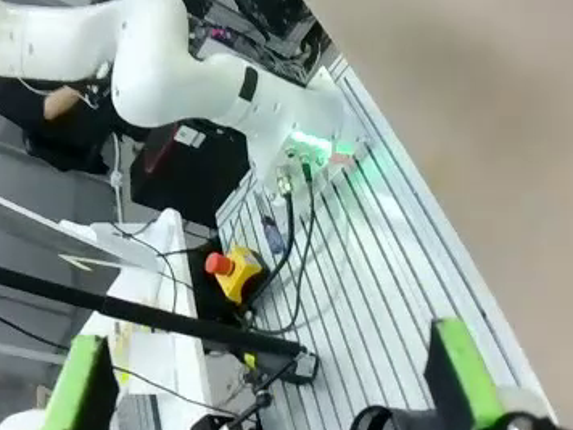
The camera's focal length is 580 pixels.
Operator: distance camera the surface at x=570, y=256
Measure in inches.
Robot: 17.5
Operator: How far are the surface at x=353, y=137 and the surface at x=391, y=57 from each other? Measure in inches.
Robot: 9.8
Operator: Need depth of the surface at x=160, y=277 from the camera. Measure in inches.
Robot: 42.9
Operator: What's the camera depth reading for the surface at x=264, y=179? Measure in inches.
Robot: 39.6
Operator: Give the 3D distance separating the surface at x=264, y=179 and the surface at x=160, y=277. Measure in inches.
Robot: 11.3
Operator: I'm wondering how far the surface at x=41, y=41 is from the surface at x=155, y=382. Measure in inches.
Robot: 22.9
